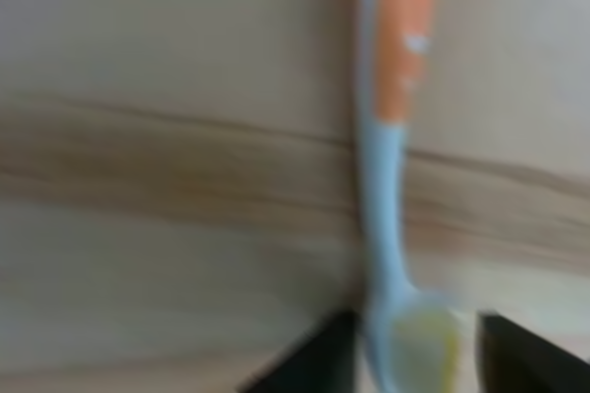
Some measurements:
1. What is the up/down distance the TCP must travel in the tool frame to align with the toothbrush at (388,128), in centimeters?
up by 4.3
